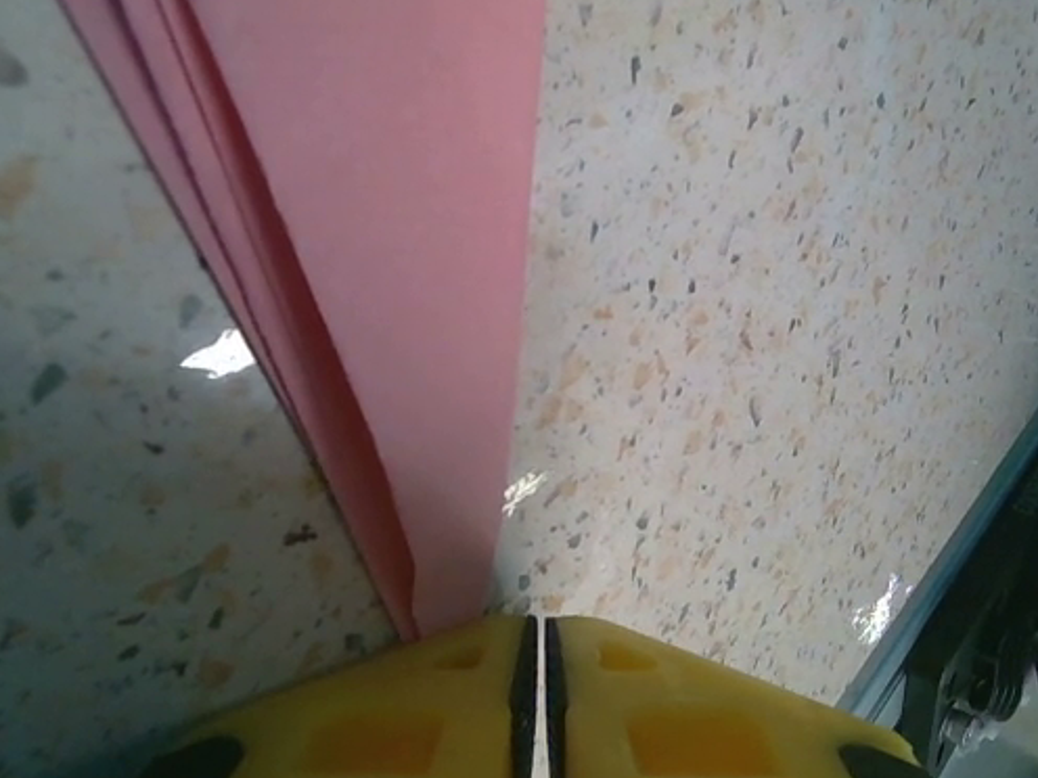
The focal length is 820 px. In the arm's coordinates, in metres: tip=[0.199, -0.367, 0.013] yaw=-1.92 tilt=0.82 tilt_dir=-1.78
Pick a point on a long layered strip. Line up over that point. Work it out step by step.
Long layered strip: pixel (384, 170)
Spot straight below the gripper: (515, 640)
Gap right in the picture ≈ -0.014 m
Gap up in the picture ≈ 0.056 m
Picture right, in the arm's axes = (cos(yaw), sin(yaw)) = (cos(-1.92), sin(-1.92)) = (-0.342, -0.940)
Picture up, in the arm's axes = (-sin(yaw), cos(yaw)) = (0.940, -0.342)
Move = gap right × picture right + gap up × picture up = -0.014 × (-0.342, -0.940) + 0.056 × (0.940, -0.342) = (0.057, -0.006) m
Goal = tip + move = (0.199, -0.367) + (0.057, -0.006) = (0.256, -0.373) m
Length of the move = √(0.057² + (-0.006)²) = 0.057 m
Lined up already (within 0.02 m)? 0.057 ≥ 0.02, so no
